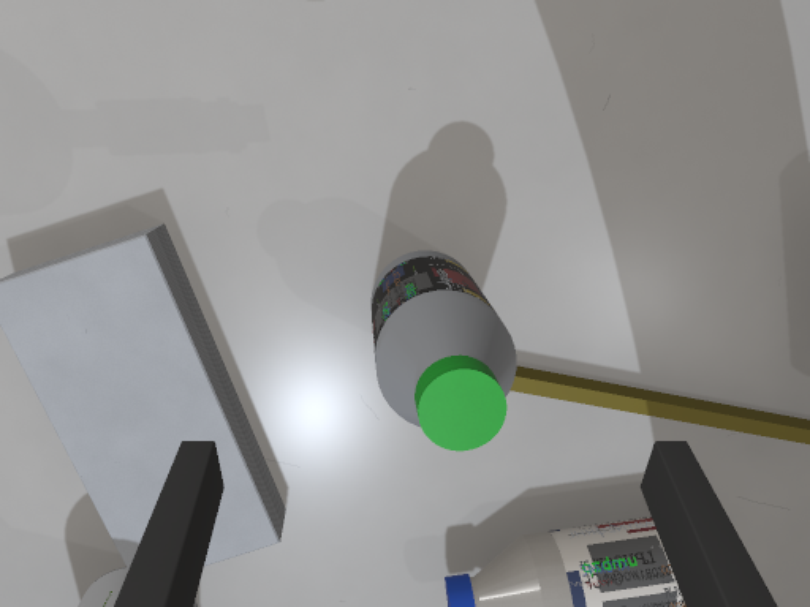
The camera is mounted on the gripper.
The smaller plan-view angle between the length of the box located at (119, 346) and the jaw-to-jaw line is 72°.
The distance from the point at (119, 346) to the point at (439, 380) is 17.1 centimeters.
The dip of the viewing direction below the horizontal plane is 73°.
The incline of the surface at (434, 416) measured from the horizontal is 0°.
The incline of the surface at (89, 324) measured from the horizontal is 0°.
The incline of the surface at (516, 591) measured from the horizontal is 53°.
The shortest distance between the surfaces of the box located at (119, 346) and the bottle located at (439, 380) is 8.1 centimeters.
